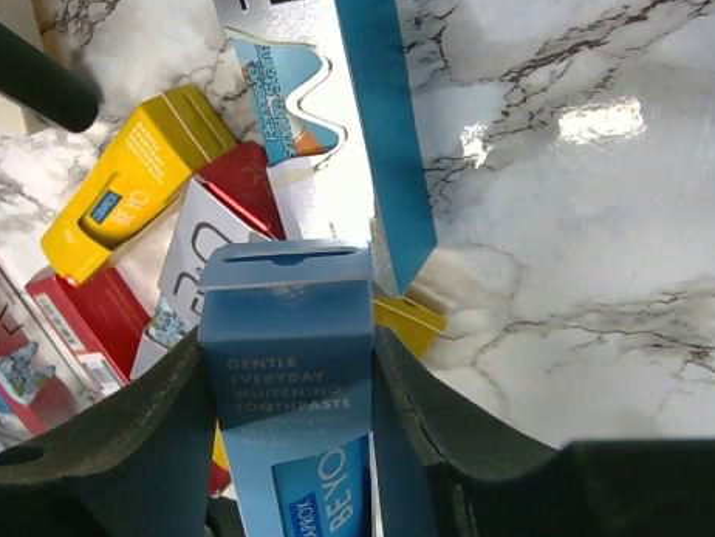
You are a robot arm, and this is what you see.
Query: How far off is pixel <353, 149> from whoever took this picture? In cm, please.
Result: I'd say 20.2 centimeters.
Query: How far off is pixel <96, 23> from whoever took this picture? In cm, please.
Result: I'd say 28.0 centimeters.
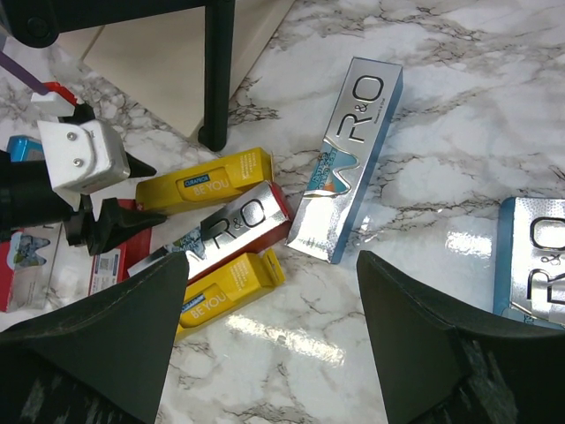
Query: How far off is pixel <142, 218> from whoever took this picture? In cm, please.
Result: I'd say 35.0 centimeters.
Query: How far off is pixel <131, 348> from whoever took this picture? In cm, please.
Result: I'd say 9.5 centimeters.
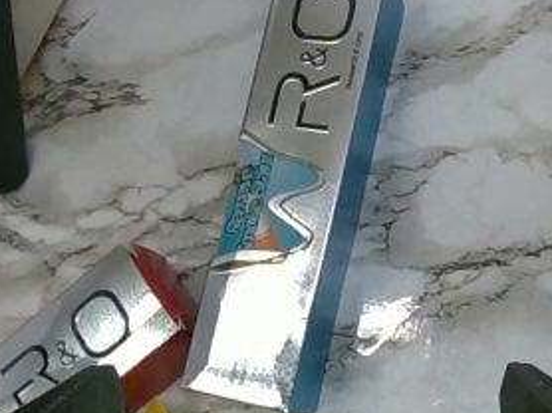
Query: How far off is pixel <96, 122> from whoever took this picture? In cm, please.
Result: I'd say 39.4 centimeters.
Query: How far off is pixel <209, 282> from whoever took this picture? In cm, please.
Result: I'd say 30.9 centimeters.
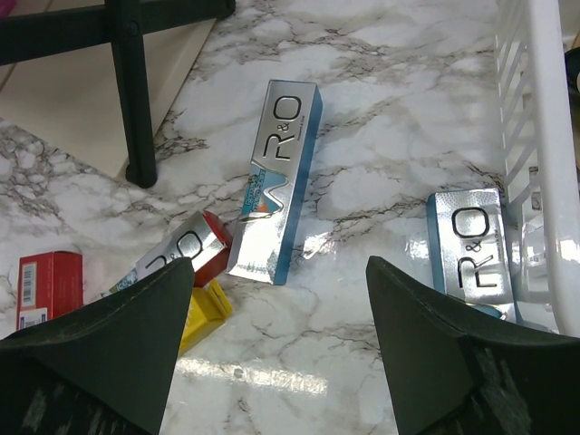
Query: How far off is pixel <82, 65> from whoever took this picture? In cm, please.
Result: I'd say 41.8 centimeters.
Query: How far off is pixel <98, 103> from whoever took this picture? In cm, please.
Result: I'd say 40.1 centimeters.
